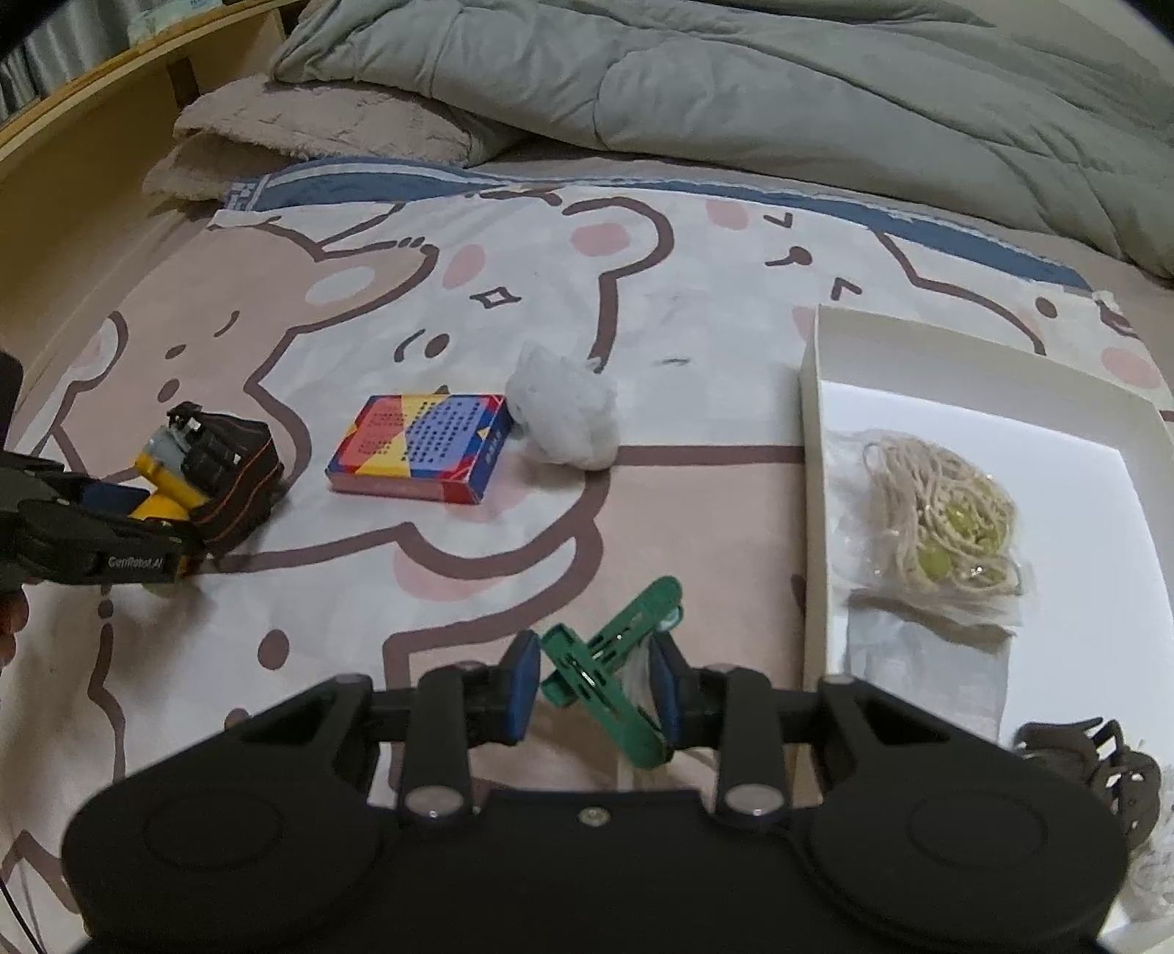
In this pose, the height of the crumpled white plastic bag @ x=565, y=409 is 4.9 cm.
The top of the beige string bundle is 3.3 cm above the bed.
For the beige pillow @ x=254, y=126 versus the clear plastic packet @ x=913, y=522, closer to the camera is the clear plastic packet.
